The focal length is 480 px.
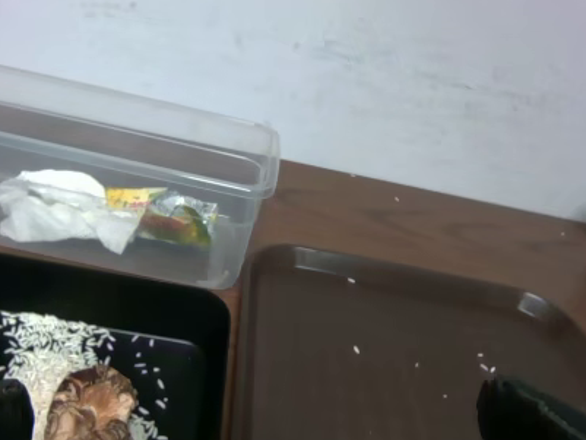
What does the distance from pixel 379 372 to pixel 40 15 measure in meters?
0.522

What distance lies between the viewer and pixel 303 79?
580mm

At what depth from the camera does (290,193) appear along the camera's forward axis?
1.802 feet

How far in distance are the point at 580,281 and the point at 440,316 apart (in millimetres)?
225

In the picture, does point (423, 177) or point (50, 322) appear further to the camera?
point (423, 177)

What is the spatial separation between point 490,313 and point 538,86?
0.322 metres

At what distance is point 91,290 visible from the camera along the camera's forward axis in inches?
11.71

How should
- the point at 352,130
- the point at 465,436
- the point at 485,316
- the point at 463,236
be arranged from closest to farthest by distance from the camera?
the point at 465,436
the point at 485,316
the point at 463,236
the point at 352,130

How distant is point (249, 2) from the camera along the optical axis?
1.753 ft

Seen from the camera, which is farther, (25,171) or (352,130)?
(352,130)

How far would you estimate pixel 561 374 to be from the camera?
38.6 centimetres

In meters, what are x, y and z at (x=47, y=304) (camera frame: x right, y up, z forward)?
(-0.160, -0.055, 0.296)

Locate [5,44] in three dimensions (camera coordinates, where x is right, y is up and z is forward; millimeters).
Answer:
(-339, 207, 537)

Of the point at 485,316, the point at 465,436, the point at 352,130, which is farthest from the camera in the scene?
the point at 352,130

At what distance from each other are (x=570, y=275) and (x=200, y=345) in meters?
0.435

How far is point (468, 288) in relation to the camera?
1.483ft

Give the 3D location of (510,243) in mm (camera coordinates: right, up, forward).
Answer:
(255, -28, 575)

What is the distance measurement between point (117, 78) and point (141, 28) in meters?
0.066

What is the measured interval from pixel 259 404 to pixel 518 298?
0.287 meters

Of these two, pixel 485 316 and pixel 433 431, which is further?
pixel 485 316

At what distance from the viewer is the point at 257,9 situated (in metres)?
0.539

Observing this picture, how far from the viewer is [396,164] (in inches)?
25.37

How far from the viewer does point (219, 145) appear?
1.380 feet
